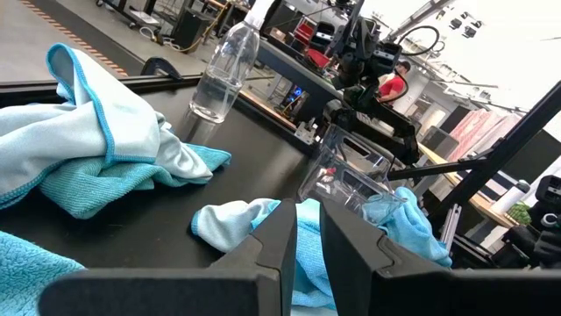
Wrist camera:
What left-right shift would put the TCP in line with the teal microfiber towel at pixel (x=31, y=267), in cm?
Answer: left 14.5 cm
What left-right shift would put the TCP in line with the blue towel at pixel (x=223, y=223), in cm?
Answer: left 7.4 cm
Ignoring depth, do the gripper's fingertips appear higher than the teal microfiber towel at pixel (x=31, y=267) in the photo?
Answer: yes
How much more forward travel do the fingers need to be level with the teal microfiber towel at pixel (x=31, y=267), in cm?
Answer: 2.5 cm
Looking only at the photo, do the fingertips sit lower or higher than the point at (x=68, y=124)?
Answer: lower
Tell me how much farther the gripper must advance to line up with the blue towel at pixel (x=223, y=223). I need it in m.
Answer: 0.164 m
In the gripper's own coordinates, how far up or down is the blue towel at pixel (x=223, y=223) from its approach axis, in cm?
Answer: down 11.0 cm
